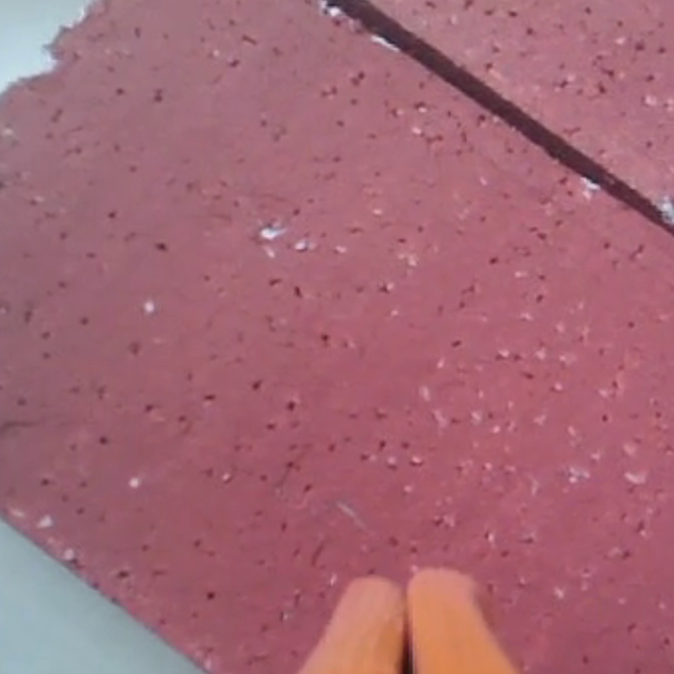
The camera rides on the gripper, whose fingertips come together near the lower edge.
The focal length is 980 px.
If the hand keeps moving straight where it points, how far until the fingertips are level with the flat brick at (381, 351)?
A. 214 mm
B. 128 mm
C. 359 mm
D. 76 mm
D
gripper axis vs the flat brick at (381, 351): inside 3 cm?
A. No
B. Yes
B
